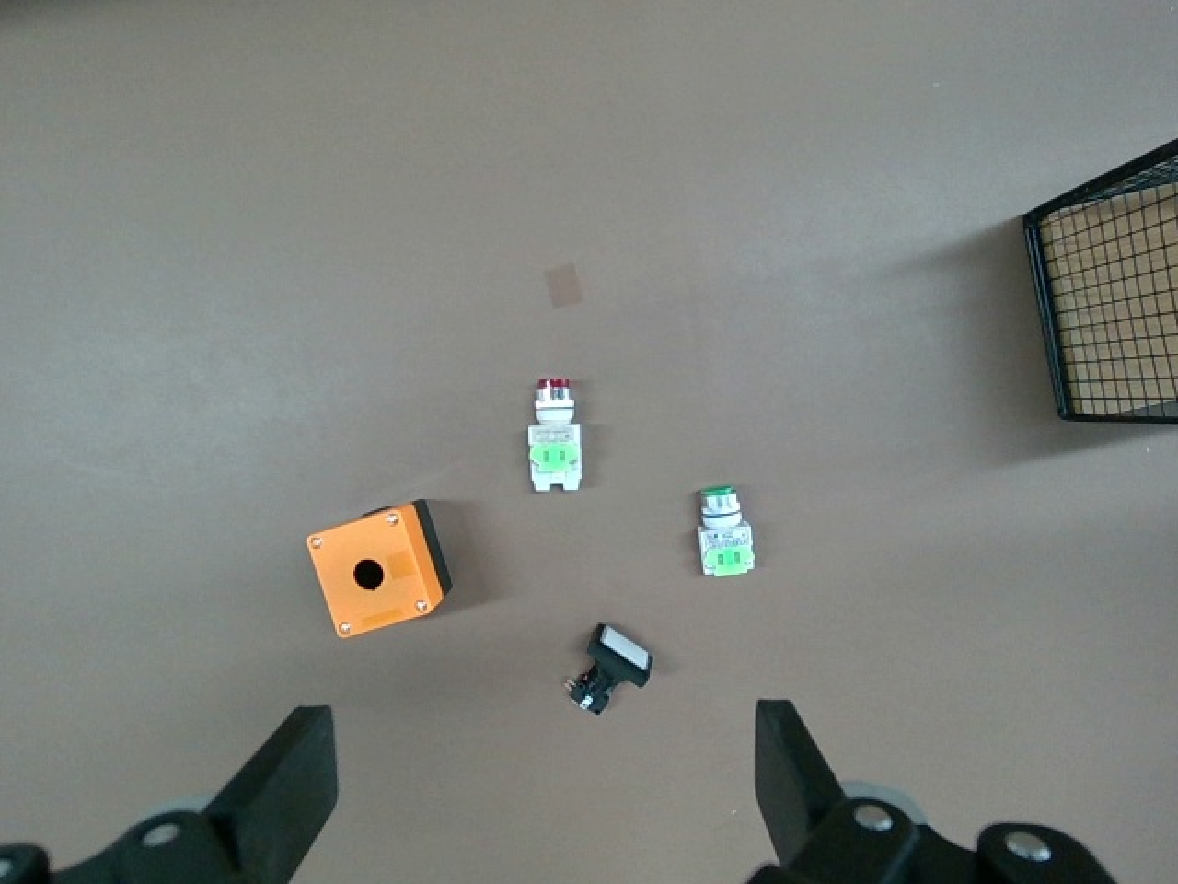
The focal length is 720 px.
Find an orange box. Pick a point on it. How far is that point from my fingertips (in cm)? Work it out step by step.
Where the fingertips would meet: at (550, 719), depth ≈ 16.4 cm
Orange box: at (381, 571), depth ≈ 51.0 cm
Forward = object depth - fingertip depth = 51.0 - 16.4 = 34.6 cm
Right of the fingertips ≈ -14.2 cm
Down from the fingertips ≈ 2.5 cm
Straight-line distance = sqrt(forward^2 + right^2 + down^2) = sqrt(34.6^2 + (-14.2)^2 + 2.5^2) = 37.5 cm
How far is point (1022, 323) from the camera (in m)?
0.527
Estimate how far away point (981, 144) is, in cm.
52.0
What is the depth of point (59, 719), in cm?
58.1
